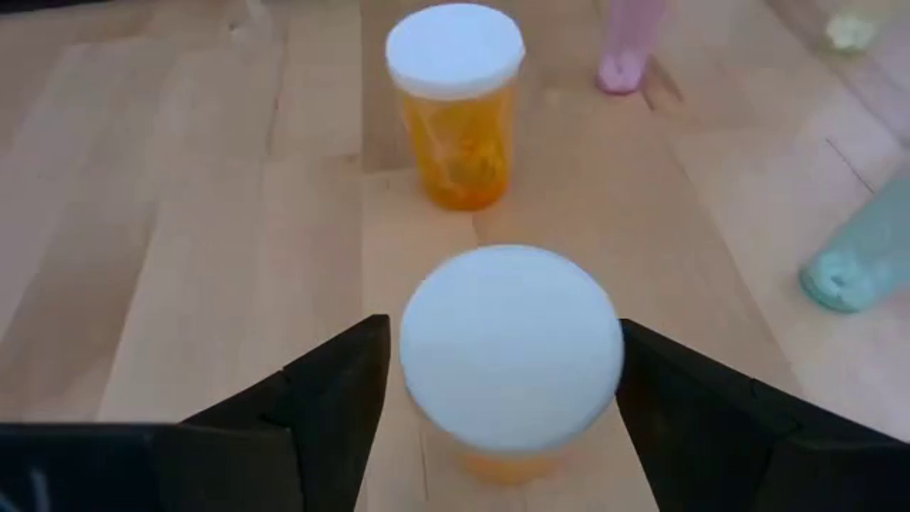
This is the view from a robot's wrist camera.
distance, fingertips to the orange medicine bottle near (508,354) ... 0.021 meters
